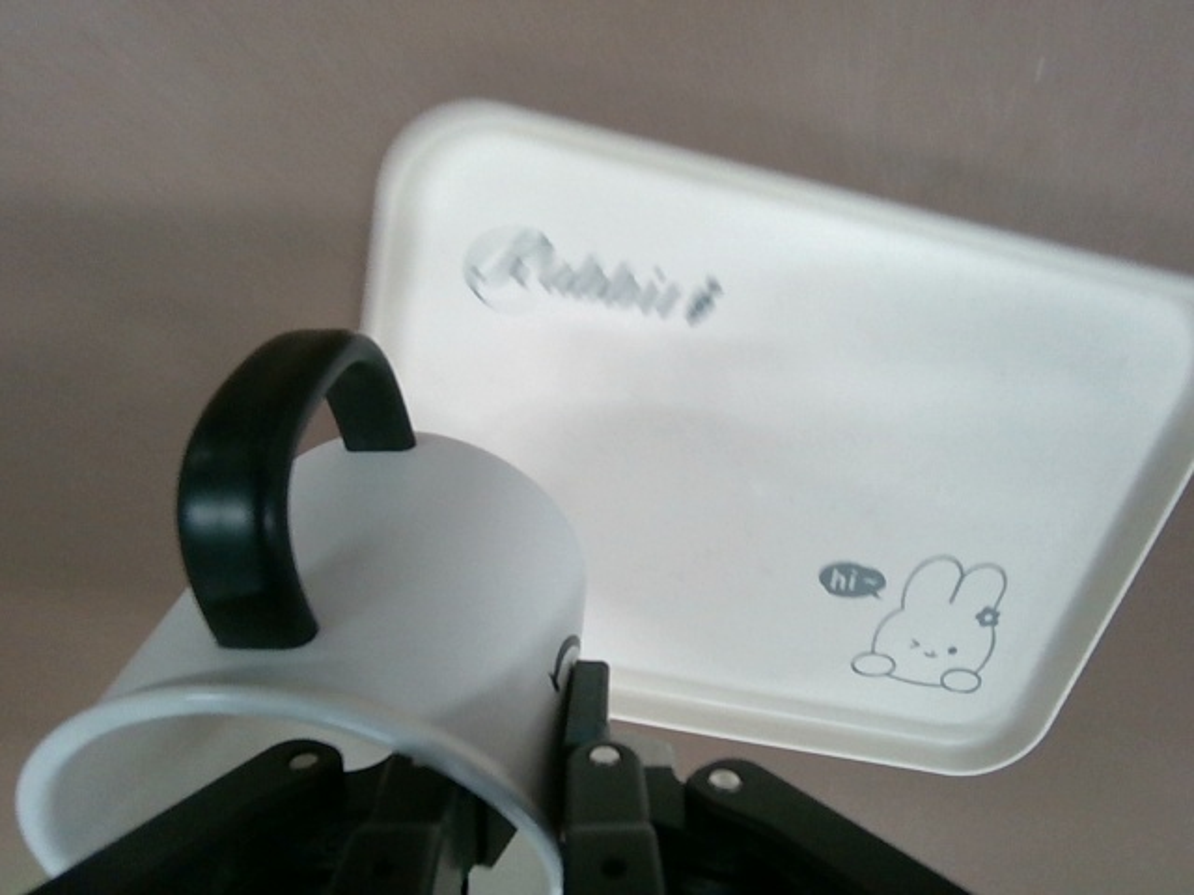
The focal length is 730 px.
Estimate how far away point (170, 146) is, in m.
0.237
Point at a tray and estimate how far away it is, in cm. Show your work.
Location: (864, 446)
Endpoints: (682, 727), (820, 187)
Apparent span = √((820 - 682)² + (727 - 187)²) = 557 px
True span ≈ 22.4 cm
Distance from the camera = focal length · true span / apparent span = 730 · 22.4 / 557 = 29.4 cm
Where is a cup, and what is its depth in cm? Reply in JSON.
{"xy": [383, 605], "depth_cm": 12.1}
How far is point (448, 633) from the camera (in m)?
0.122
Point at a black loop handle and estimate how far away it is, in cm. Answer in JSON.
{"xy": [234, 483], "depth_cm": 9.8}
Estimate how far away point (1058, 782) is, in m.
0.335
